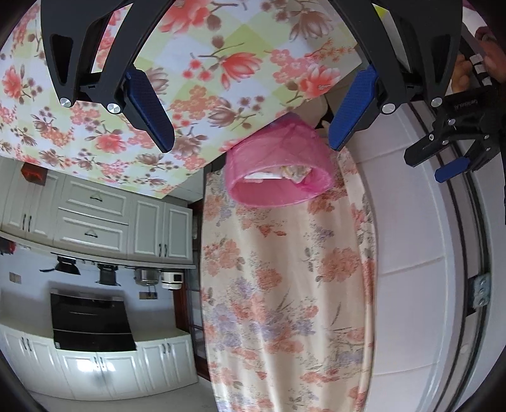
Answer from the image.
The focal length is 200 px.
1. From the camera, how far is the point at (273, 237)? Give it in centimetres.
60.9
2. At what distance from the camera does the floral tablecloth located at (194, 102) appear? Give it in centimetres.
27.1
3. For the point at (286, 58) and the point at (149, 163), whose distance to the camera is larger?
point at (149, 163)
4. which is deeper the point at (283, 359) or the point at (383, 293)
point at (283, 359)
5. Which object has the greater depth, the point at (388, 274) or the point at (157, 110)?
point at (388, 274)
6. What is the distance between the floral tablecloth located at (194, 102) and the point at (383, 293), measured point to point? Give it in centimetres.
56.3
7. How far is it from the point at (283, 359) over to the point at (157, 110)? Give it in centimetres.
68.9
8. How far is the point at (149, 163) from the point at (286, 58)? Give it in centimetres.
36.7
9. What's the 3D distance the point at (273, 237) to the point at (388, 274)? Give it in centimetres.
36.5
